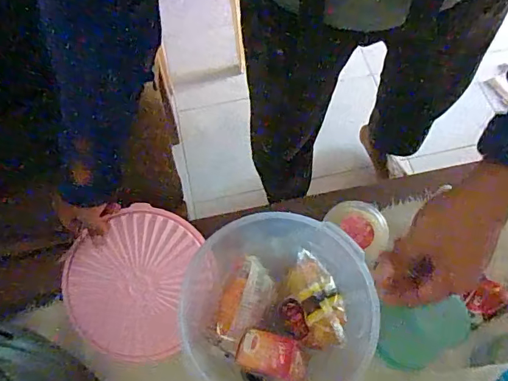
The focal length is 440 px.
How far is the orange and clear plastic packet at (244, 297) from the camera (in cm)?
54.4
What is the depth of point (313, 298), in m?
0.504
